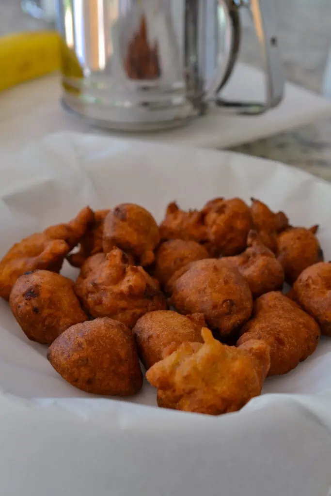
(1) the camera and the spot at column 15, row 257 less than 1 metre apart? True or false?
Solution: True
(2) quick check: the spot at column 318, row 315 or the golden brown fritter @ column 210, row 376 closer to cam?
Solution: The golden brown fritter @ column 210, row 376
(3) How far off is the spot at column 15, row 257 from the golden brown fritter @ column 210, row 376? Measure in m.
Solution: 0.155 metres
